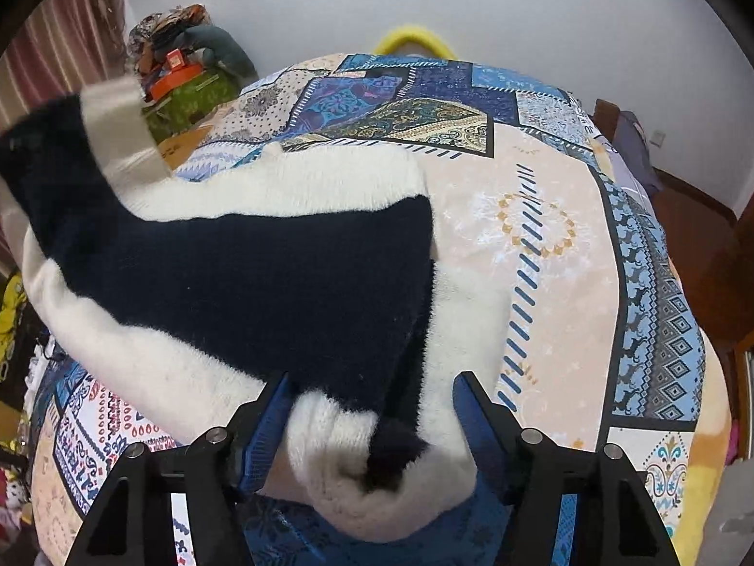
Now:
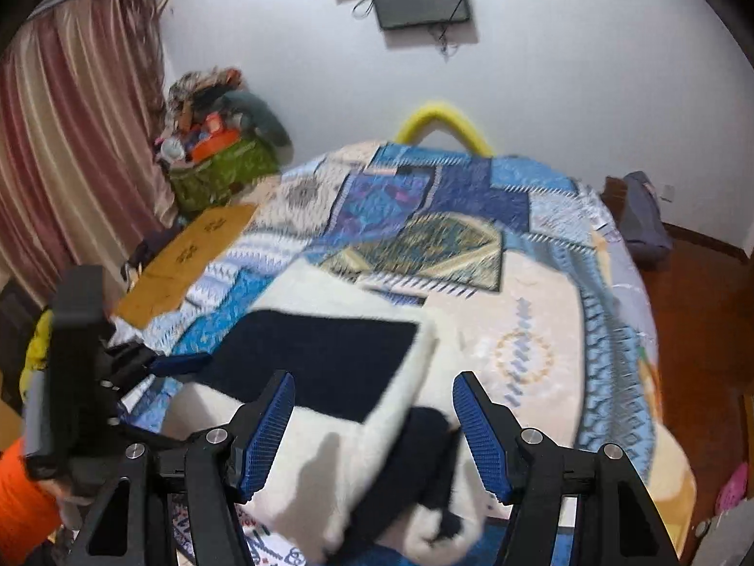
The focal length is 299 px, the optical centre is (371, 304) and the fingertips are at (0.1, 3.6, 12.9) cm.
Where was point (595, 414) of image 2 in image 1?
[638, 307]
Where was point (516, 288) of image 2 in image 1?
[514, 154]
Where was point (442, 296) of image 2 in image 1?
[418, 155]
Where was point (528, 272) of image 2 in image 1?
[526, 141]
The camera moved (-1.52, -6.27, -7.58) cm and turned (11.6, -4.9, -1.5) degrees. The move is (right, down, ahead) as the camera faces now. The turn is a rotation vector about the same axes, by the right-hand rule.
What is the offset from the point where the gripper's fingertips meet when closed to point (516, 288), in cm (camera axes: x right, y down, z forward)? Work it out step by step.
Same point in image 1: (514, 154)
Lens distortion: too large to triangulate
Depth by eye ≈ 29.4 cm
Right of the camera ≈ 15.6 cm
Down from the camera ≈ -1.7 cm
Offset = (right, down, depth) - fingertips = (15.6, -1.7, 29.4) - (0.1, 3.6, 12.9) = (15.5, -5.3, 16.5) cm
Between the fingers? no
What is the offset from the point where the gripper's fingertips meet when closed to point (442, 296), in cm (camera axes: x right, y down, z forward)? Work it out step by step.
Same point in image 1: (418, 155)
Lens distortion: too large to triangulate
Depth by eye ≈ 30.2 cm
Right of the camera = (x - centre x) × depth / focal length = (442 - 371) × 30.2 / 299 = 7.2 cm
Down from the camera = (y - centre y) × depth / focal length = (296 - 304) × 30.2 / 299 = -0.8 cm
Offset = (right, down, depth) - fingertips = (7.2, -0.8, 30.2) - (0.1, 3.6, 12.9) = (7.1, -4.4, 17.3) cm
Between the fingers? no
